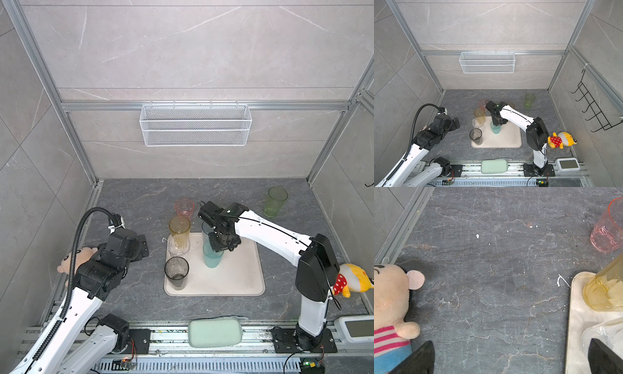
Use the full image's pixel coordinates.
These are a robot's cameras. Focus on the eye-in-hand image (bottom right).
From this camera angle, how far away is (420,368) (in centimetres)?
9.1

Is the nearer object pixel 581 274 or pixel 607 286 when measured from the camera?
pixel 607 286

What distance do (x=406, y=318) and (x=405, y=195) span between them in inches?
12.19

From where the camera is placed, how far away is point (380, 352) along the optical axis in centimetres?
24.0

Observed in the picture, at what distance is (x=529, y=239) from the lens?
0.353 meters

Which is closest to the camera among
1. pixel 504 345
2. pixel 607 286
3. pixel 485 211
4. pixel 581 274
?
pixel 607 286

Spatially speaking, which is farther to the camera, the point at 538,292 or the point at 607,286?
the point at 538,292

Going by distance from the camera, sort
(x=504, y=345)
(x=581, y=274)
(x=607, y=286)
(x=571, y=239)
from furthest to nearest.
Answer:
1. (x=571, y=239)
2. (x=581, y=274)
3. (x=504, y=345)
4. (x=607, y=286)

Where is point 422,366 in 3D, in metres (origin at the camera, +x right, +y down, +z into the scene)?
(-0.040, 0.042, 0.093)

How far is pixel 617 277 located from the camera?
19.6 centimetres

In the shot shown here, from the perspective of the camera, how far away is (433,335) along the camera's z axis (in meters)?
0.305

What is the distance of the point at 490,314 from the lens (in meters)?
0.311

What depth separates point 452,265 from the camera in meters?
0.341

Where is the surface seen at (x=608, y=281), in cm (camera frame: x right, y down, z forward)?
(16.2, 0.2, 21.9)

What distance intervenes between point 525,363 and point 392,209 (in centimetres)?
44.8

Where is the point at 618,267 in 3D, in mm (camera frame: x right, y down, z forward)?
(158, -16, 191)

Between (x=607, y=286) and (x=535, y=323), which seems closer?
(x=607, y=286)

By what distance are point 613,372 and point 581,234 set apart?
1.143 feet

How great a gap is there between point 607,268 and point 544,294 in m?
0.124

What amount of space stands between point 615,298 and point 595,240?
0.165 metres

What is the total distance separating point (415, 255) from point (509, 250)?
201 mm

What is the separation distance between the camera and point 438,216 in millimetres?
375

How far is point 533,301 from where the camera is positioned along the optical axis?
315 mm
